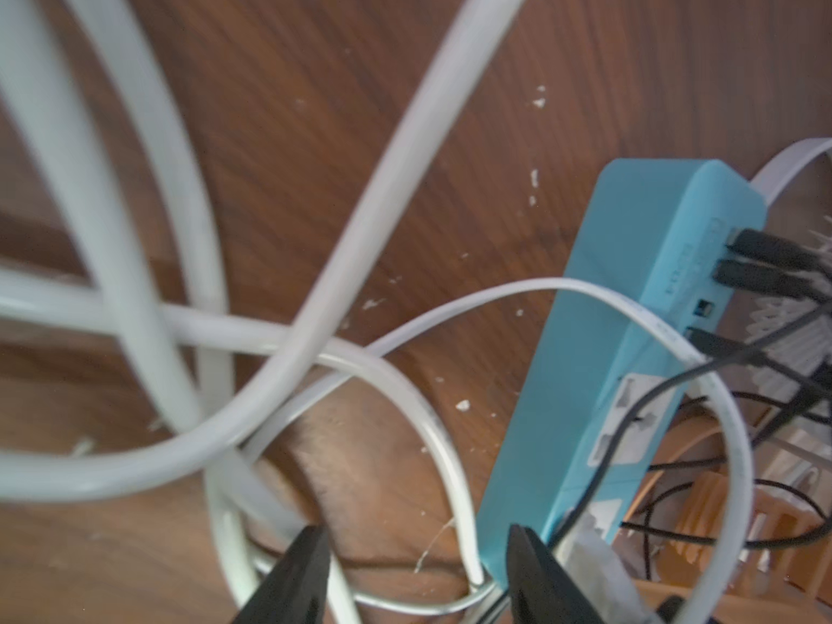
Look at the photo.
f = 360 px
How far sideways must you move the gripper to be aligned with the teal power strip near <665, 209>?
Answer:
0.082 metres to the right
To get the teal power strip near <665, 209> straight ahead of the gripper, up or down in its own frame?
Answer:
Up
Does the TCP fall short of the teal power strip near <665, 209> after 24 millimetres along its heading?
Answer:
Yep
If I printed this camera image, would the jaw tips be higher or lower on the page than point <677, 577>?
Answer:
Higher
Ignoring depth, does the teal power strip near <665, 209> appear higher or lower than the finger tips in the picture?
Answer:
Higher
